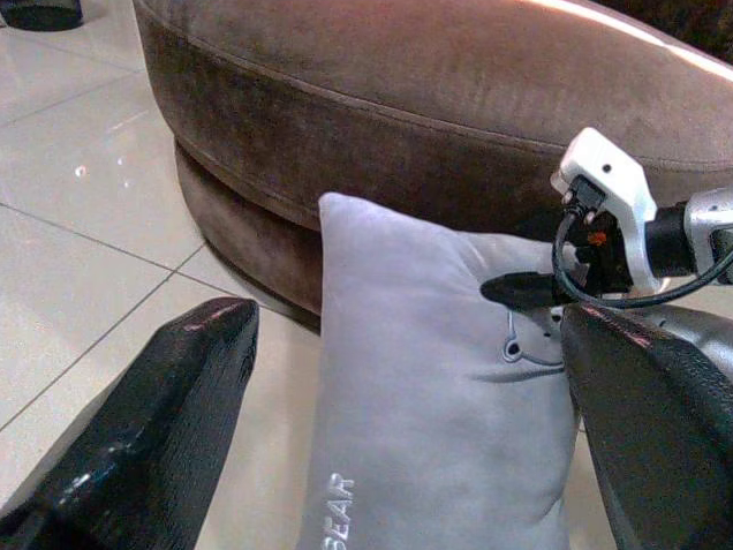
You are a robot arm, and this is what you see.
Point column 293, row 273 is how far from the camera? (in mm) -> Maybe 581 mm.
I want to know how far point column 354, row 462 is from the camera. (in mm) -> I'd estimate 328 mm.
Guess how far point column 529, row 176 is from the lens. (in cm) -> Estimated at 37.6 cm.
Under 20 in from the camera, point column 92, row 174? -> No
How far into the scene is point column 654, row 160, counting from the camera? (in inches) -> 14.2 in, roughly.
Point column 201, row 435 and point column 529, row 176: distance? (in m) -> Looks like 0.357 m.
